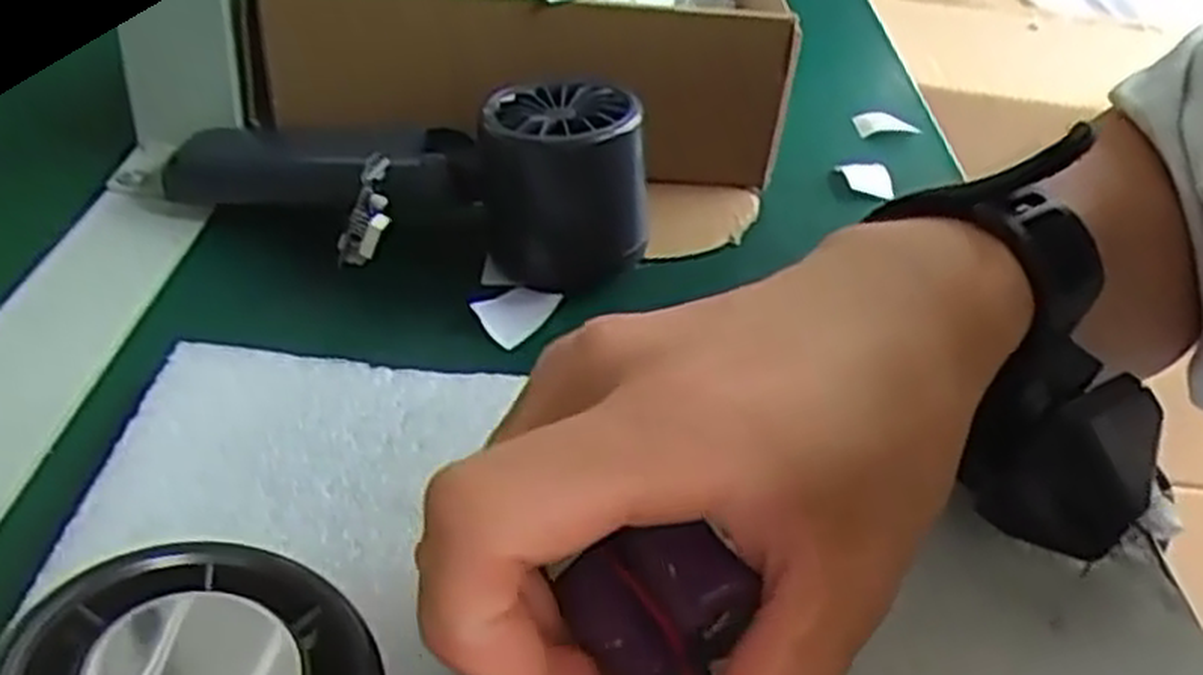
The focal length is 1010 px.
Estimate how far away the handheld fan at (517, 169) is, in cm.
34.8
